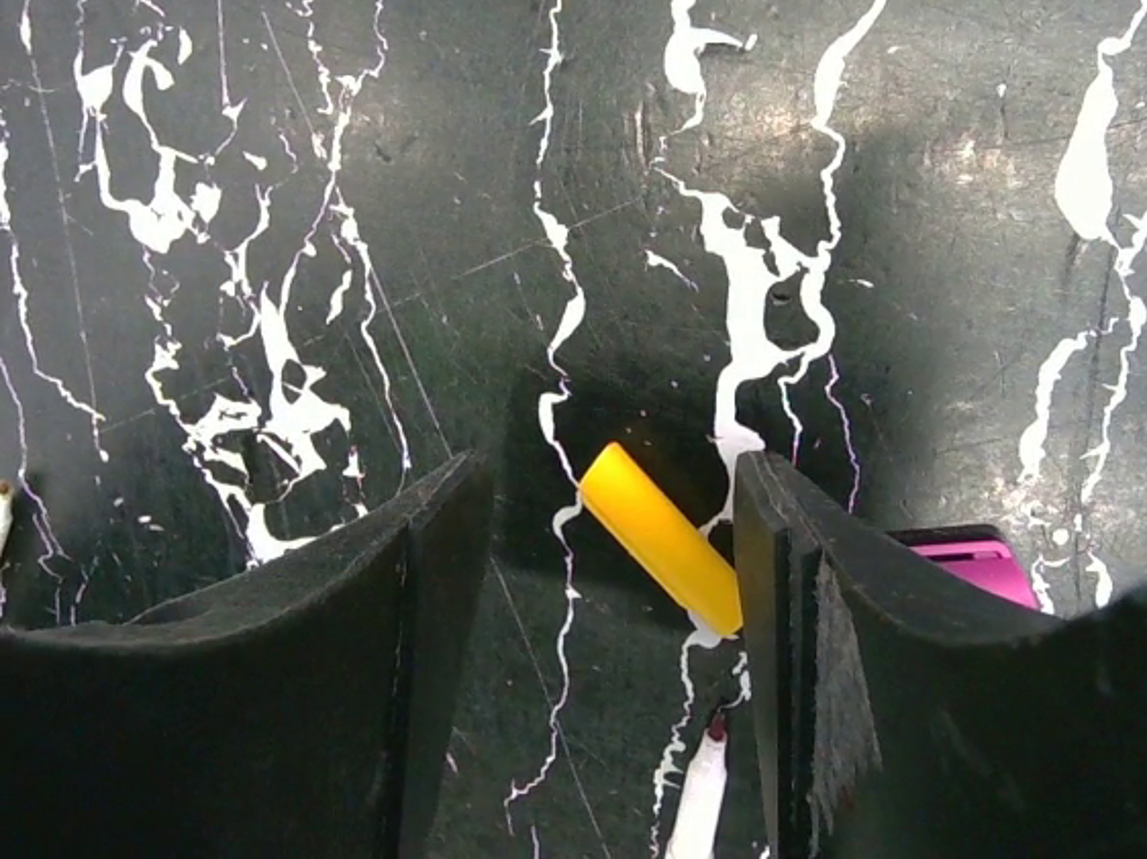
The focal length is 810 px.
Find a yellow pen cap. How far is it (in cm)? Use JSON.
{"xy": [619, 492], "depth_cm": 15.1}
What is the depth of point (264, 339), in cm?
17.1
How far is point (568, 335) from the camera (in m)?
0.155
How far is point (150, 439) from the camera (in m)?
0.184
